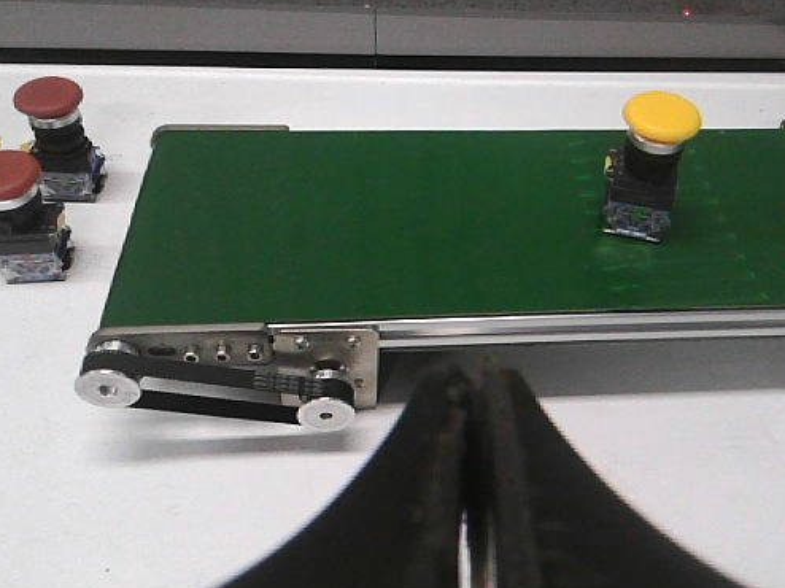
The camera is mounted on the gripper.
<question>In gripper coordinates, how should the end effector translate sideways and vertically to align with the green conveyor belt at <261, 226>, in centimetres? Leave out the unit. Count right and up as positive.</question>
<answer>(-10.6, -6.5)</answer>
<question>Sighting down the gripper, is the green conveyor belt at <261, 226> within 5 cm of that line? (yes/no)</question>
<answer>no</answer>
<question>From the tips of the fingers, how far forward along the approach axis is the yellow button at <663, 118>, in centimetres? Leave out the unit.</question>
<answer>29.7</answer>
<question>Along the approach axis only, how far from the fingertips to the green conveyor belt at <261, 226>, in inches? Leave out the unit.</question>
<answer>11.7</answer>
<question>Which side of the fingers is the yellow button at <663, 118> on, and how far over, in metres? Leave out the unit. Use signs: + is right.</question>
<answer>+0.103</answer>
